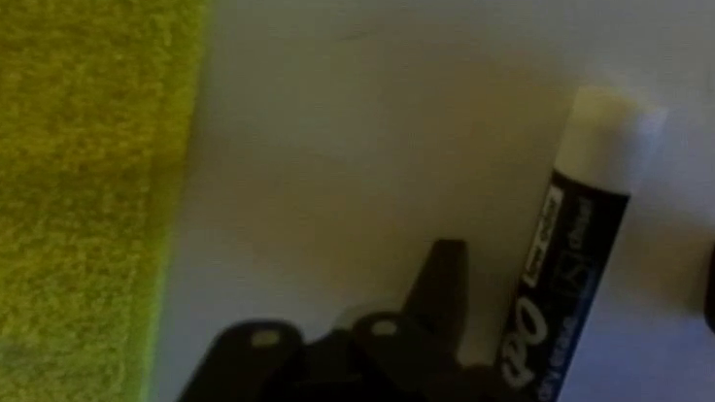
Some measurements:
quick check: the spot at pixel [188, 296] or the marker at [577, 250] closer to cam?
The marker at [577, 250] is nearer.
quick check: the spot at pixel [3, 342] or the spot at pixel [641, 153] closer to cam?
The spot at pixel [641, 153] is nearer.
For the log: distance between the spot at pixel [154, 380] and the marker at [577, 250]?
approx 10.4 cm
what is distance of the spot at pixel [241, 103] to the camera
15.6 cm or so.
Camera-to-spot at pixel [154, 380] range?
It's 17.8 cm away.
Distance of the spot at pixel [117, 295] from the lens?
I'd say 17.1 cm.
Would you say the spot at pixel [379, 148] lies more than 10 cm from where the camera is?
Yes
